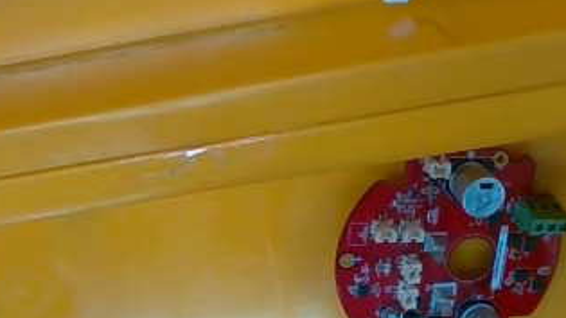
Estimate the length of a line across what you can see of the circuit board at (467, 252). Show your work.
Actual size ≈ 9.0 cm
Opposite edges: (336, 274), (560, 237)
Size in pixels = √((560 - 336)² + (274 - 237)²) = 227 px
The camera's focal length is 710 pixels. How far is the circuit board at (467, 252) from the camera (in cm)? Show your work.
Distance from the camera = focal length · actual size / size in pixels = 710 · 9.0 / 227 = 28.1 cm
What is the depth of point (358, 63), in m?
0.198
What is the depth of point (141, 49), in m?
0.255
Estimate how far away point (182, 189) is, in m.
0.208
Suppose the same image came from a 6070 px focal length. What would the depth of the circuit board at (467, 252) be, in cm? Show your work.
Distance from the camera = focal length · actual size / size in pixels = 6070 · 9.0 / 227 = 240.7 cm
